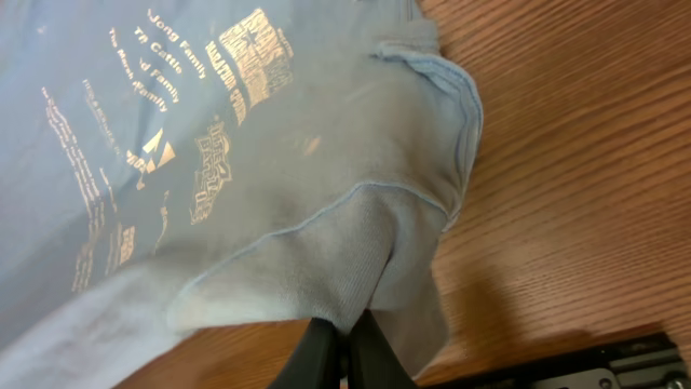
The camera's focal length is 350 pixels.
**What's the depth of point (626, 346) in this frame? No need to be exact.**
297 millimeters

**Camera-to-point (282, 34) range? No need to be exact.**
297 millimeters

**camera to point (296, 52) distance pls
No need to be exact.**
296 millimeters

